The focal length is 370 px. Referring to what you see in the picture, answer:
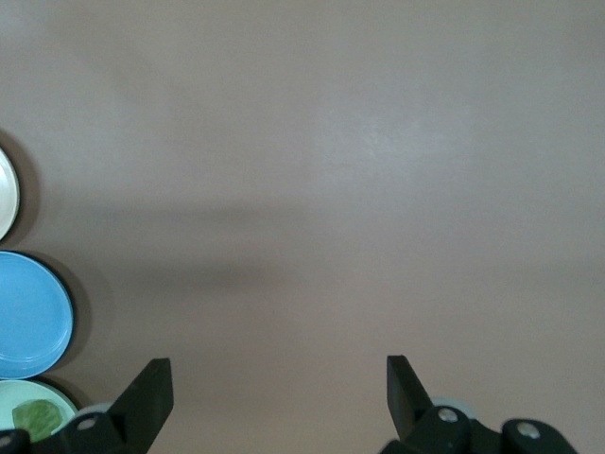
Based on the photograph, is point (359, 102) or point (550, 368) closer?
point (359, 102)

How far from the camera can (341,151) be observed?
0.52 meters

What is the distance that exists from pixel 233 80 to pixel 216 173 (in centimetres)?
13.1

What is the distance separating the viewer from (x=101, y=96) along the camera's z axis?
1.684 ft

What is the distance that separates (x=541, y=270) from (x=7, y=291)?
800 millimetres

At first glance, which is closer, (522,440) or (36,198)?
(522,440)

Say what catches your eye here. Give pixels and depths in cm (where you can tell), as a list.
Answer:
- pale green plate [11, 395]
- empty blue plate [28, 315]: 55.5 cm
- dark green lettuce [37, 416]: 55.6 cm

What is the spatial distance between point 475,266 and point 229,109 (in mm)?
419

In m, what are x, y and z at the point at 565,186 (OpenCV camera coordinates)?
(0.370, -0.059, 0.514)

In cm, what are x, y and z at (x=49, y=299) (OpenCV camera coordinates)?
(-38.7, 10.7, 55.0)

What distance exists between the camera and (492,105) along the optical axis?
0.50m

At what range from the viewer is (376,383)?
561 millimetres

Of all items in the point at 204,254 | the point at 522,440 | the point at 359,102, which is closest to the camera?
the point at 522,440

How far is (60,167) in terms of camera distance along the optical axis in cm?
52.8

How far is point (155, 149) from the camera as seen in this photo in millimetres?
521

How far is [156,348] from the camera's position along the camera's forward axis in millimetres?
562

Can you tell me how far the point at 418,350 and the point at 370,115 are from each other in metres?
0.35

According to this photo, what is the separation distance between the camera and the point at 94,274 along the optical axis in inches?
21.60
